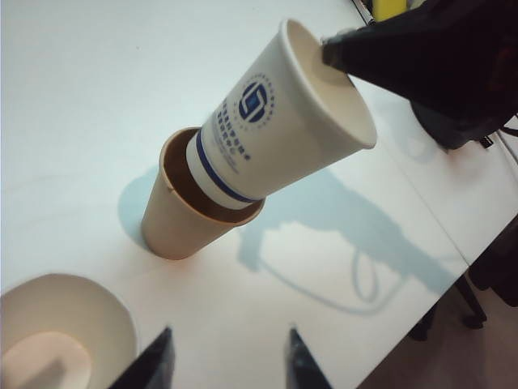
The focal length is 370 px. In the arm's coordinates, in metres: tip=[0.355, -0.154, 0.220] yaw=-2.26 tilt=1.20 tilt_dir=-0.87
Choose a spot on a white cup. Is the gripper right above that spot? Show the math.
White cup: at (295, 115)
Spot straight below the gripper: below the image
Gap right in the image ≈ 0.020 m
Gap up in the image ≈ 0.095 m
Image right, in the arm's axes = (cos(yaw), sin(yaw)) = (cos(-2.26), sin(-2.26)) = (-0.636, -0.772)
Image up, in the arm's axes = (-sin(yaw), cos(yaw)) = (0.772, -0.636)
Move = gap right × image right + gap up × image up = 0.020 × (-0.636, -0.772) + 0.095 × (0.772, -0.636) = (0.061, -0.076) m
Target = tip + move = (0.355, -0.154) + (0.061, -0.076) = (0.416, -0.230) m
Distance to move = √(0.061² + (-0.076)²) = 0.097 m
Lined up (within 0.02 m)? 0.097 ≥ 0.02, so no
